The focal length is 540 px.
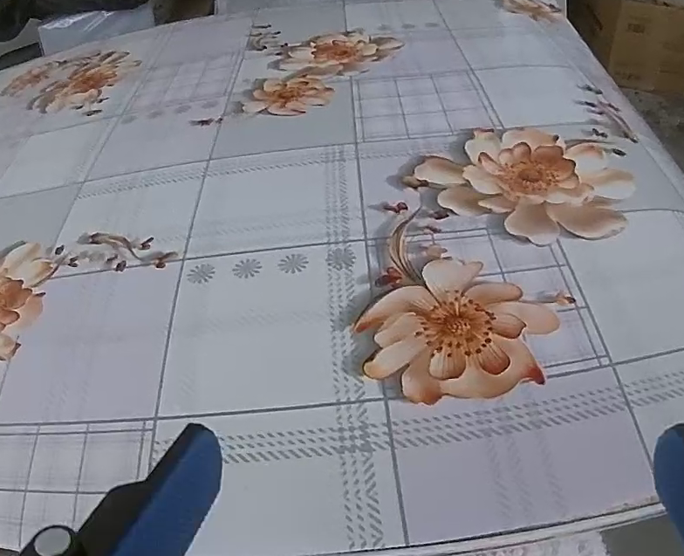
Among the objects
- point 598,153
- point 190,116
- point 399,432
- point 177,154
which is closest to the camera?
point 399,432

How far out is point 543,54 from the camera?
426 mm

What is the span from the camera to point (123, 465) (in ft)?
0.672

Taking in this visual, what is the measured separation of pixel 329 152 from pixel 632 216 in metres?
0.193

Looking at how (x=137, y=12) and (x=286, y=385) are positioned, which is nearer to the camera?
(x=286, y=385)

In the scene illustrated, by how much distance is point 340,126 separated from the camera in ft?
1.199

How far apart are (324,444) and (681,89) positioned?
158.3cm

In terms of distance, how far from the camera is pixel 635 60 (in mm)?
1249

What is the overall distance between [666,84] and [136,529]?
64.79 inches

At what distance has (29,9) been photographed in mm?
957

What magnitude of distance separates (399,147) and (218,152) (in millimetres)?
124

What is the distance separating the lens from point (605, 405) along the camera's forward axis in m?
0.199

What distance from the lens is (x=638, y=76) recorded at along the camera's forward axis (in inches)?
50.46

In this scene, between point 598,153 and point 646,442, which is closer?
point 646,442

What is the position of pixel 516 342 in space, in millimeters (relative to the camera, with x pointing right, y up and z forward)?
(76, -29, 228)

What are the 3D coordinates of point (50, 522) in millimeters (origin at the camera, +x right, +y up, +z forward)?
(-128, -100, 187)

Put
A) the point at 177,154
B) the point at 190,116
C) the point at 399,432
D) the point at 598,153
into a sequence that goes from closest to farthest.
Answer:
the point at 399,432, the point at 598,153, the point at 177,154, the point at 190,116

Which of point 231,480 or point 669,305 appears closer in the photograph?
point 231,480

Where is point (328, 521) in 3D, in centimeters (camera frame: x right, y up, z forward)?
(-0.7, -8.8, 18.2)

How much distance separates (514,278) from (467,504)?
11.8 centimetres

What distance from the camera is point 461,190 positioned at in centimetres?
30.4

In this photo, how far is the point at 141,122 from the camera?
41.0 centimetres

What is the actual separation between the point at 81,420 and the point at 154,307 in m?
0.070
